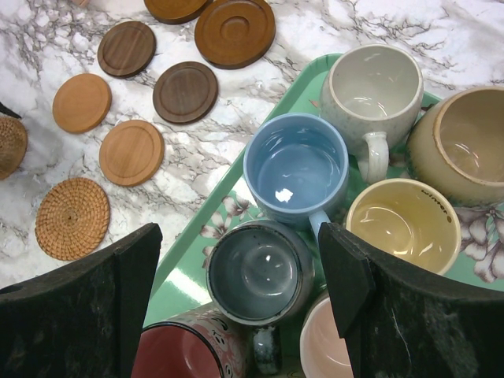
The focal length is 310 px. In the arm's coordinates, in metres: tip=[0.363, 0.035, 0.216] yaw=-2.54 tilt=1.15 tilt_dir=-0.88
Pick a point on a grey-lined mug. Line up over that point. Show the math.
Grey-lined mug: pixel (260, 272)
Spot straight below the gripper: (277, 252)
Gap right in the image ≈ -0.020 m
Gap up in the image ≈ -0.022 m
Image right, in the arm's axes = (cos(yaw), sin(yaw)) = (cos(-2.54), sin(-2.54)) = (-0.824, -0.566)
Image up, in the arm's axes = (-sin(yaw), cos(yaw)) = (0.566, -0.824)
Move = gap right × image right + gap up × image up = -0.020 × (-0.824, -0.566) + (-0.022) × (0.566, -0.824) = (0.004, 0.029) m
New position = tip + move = (0.363, 0.035) + (0.004, 0.029) = (0.367, 0.064) m
Length of the move = √(0.004² + 0.029²) = 0.029 m
Already lined up (within 0.02 m)? 0.029 ≥ 0.02, so no
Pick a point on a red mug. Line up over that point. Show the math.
Red mug: pixel (176, 354)
Spot straight below the gripper: (277, 252)
Gap right in the image ≈ -0.103 m
Gap up in the image ≈ -0.100 m
Image right, in the arm's axes = (cos(yaw), sin(yaw)) = (cos(-2.54), sin(-2.54)) = (-0.824, -0.566)
Image up, in the arm's axes = (-sin(yaw), cos(yaw)) = (0.566, -0.824)
Move = gap right × image right + gap up × image up = -0.103 × (-0.824, -0.566) + (-0.100) × (0.566, -0.824) = (0.028, 0.141) m
New position = tip + move = (0.363, 0.035) + (0.028, 0.141) = (0.391, 0.176) m
Length of the move = √(0.028² + 0.141²) = 0.144 m
Already lined up (within 0.02 m)? 0.144 ≥ 0.02, so no
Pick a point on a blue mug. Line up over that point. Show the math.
Blue mug: pixel (294, 169)
Spot straight below the gripper: (277, 252)
Gap right in the image ≈ 0.022 m
Gap up in the image ≈ 0.090 m
Image right, in the arm's axes = (cos(yaw), sin(yaw)) = (cos(-2.54), sin(-2.54)) = (-0.824, -0.566)
Image up, in the arm's axes = (-sin(yaw), cos(yaw)) = (0.566, -0.824)
Move = gap right × image right + gap up × image up = 0.022 × (-0.824, -0.566) + 0.090 × (0.566, -0.824) = (0.033, -0.087) m
New position = tip + move = (0.363, 0.035) + (0.033, -0.087) = (0.396, -0.052) m
Length of the move = √(0.033² + (-0.087)²) = 0.093 m
Already lined up (within 0.02 m)? 0.093 ≥ 0.02, so no
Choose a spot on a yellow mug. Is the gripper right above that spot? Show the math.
Yellow mug: pixel (401, 224)
Spot straight below the gripper: (277, 252)
Gap right in the image ≈ 0.126 m
Gap up in the image ≈ 0.025 m
Image right, in the arm's axes = (cos(yaw), sin(yaw)) = (cos(-2.54), sin(-2.54)) = (-0.824, -0.566)
Image up, in the arm's axes = (-sin(yaw), cos(yaw)) = (0.566, -0.824)
Move = gap right × image right + gap up × image up = 0.126 × (-0.824, -0.566) + 0.025 × (0.566, -0.824) = (-0.090, -0.092) m
New position = tip + move = (0.363, 0.035) + (-0.090, -0.092) = (0.273, -0.057) m
Length of the move = √((-0.090)² + (-0.092)²) = 0.129 m
Lined up (within 0.02 m)? 0.129 ≥ 0.02, so no
